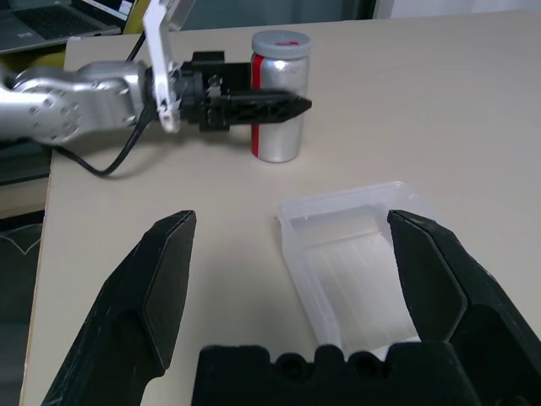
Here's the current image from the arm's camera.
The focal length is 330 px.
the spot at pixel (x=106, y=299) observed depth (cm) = 7.5
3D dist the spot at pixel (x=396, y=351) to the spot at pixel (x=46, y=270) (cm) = 24.4
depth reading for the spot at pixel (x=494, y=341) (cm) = 7.2
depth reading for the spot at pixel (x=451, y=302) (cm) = 8.1
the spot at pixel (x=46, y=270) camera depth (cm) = 22.8
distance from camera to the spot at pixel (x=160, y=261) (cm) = 8.7
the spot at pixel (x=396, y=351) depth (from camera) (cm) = 6.0
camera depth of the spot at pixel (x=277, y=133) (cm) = 30.5
